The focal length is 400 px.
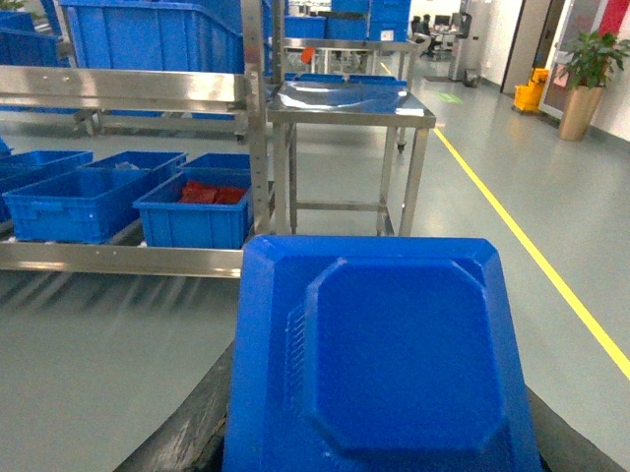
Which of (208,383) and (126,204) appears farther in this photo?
(126,204)

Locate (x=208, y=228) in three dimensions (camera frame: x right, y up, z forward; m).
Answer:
(-0.381, 0.057, 1.309)

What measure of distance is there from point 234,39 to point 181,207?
59.8 centimetres

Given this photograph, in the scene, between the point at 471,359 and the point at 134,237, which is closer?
the point at 471,359

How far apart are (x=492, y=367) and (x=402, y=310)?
0.054 feet

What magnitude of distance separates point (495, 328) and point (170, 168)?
199.2 cm

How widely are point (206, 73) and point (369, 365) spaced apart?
1.11m

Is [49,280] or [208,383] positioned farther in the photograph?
[49,280]

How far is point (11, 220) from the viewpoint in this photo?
144.6 cm

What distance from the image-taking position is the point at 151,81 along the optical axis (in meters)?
1.02

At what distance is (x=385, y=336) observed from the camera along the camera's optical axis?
6.5 centimetres

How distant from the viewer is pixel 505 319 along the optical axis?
0.221 feet

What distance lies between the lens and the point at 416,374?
0.06m

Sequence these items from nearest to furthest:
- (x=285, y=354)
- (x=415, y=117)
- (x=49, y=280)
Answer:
(x=285, y=354) → (x=415, y=117) → (x=49, y=280)

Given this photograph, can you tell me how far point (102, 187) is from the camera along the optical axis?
168.9cm

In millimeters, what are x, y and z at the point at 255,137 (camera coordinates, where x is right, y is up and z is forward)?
(-213, 338, 1233)

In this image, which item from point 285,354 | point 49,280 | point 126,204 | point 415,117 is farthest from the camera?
point 49,280

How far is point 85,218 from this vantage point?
1.32 meters

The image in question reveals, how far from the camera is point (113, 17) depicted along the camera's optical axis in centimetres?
97.5

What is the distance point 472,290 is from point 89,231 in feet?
4.98

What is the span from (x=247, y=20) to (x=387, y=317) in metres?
1.13

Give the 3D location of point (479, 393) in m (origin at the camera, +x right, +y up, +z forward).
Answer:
(0.024, -0.023, 0.062)

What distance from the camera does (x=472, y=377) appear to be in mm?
63
